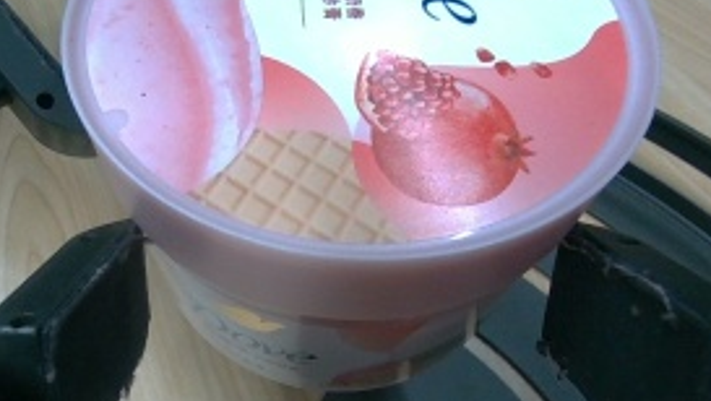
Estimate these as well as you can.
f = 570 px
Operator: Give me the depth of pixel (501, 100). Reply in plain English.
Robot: The estimated depth of pixel (501, 100) from the camera is 0.073 m.
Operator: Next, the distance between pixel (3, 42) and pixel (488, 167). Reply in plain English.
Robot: Pixel (3, 42) and pixel (488, 167) sit about 0.084 m from each other.
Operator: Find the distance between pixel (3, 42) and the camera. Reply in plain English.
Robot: The estimated depth of pixel (3, 42) from the camera is 0.094 m.
